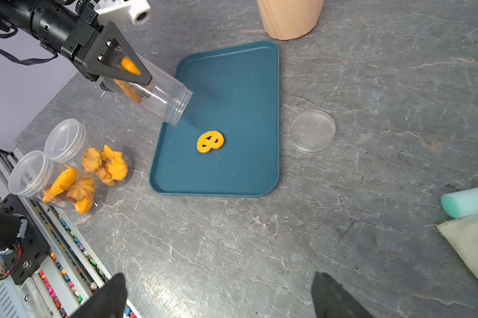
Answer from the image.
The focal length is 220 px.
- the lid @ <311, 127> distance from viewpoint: 33.9 cm.
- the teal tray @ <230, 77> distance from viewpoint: 43.4 cm.
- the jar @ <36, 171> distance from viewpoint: 30.2 cm.
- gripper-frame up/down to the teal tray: 4.3 cm up.
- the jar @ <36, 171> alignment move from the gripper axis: 25.8 cm left, 5.4 cm down.
